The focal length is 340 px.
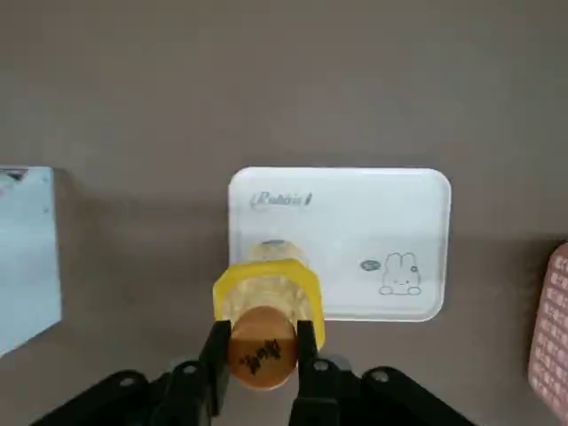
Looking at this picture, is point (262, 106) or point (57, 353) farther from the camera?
point (57, 353)

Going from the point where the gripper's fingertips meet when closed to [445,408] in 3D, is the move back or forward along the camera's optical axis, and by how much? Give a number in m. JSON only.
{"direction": "back", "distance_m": 0.068}

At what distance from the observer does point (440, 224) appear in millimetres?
480

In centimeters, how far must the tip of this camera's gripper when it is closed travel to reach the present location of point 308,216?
34.0

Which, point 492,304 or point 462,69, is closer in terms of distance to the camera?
point 462,69

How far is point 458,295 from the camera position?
49.4 cm

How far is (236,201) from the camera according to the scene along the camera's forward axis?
0.491 m

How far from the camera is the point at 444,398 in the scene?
516 mm

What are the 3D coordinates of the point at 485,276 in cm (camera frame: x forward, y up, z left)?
(48.8, -8.9, -28.7)

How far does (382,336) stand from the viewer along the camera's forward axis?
0.507m

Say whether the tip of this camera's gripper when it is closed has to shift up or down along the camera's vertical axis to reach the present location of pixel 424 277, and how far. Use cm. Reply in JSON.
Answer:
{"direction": "down", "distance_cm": 3.6}

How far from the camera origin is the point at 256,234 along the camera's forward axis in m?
0.496

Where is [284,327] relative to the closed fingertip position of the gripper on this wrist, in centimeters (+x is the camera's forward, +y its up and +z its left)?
(-1.9, 0.9, -0.8)

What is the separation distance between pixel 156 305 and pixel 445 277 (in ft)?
1.408

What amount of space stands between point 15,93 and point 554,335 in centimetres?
80.7

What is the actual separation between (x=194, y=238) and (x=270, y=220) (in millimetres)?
114

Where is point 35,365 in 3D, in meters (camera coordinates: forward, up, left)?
(0.542, -0.239, 0.397)

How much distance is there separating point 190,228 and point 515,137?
46.8cm

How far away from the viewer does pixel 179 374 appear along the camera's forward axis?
0.105m

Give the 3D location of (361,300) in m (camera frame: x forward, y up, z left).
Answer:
(0.501, -0.125, -0.112)

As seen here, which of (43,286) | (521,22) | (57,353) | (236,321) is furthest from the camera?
(57,353)

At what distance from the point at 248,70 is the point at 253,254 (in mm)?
272

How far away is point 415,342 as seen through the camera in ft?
1.660

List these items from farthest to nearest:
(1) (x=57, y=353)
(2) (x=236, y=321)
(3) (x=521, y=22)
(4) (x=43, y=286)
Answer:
(1) (x=57, y=353) > (4) (x=43, y=286) > (3) (x=521, y=22) > (2) (x=236, y=321)

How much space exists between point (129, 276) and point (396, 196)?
0.409m

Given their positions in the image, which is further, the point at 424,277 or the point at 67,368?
the point at 67,368

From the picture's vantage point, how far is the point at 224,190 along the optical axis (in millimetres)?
490
